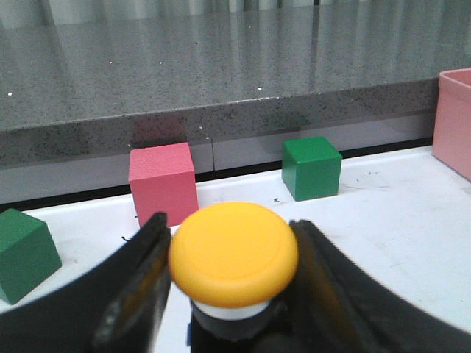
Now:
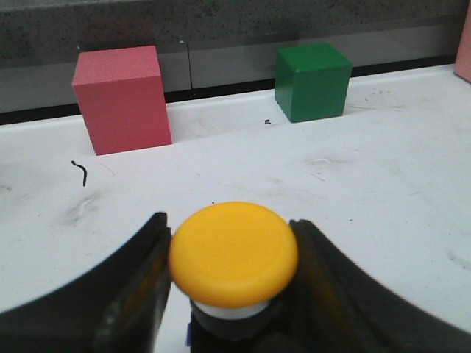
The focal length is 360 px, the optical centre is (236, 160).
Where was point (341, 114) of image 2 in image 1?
[336, 194]
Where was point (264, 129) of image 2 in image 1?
[274, 207]
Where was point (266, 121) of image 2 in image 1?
[275, 200]
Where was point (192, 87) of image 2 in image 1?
[214, 169]
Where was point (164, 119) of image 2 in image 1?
[195, 202]
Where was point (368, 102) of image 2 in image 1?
[359, 182]
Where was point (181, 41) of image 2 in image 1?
[207, 137]
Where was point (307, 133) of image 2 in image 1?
[308, 210]
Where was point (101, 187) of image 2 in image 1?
hidden
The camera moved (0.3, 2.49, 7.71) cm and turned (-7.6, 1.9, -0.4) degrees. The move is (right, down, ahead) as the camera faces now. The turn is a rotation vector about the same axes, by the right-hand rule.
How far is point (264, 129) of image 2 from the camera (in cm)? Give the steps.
Same point in image 1: (274, 207)
Lens distortion: small
Corrected for the turn = (274, 207) rotated by (7.6, -1.9, 0.4) degrees = (262, 159)
Parallax in y = 159 - 129 = 30 px
Pixels from centre = 159 - 160 = -1 px
Depth = (focal length × move down - pixels from centre × move ahead) / parallax = (360 × 2.49 - (-1) × 7.71) / 30 = (896.4 - (-7.71)) / 30 = 904.11 / 30 = 30.1 cm
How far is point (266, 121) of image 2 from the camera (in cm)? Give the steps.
Same point in image 1: (275, 200)
Lens distortion: small
Corrected for the turn = (275, 200) rotated by (7.6, -1.9, 0.4) degrees = (263, 152)
Parallax in y = 152 - 121 = 31 px
Pixels from centre = 152 - 160 = -8 px
Depth = (focal length × move down - pixels from centre × move ahead) / parallax = (360 × 2.49 - (-8) × 7.71) / 31 = (896.4 - (-61.68)) / 31 = 958.08 / 31 = 30.9 cm
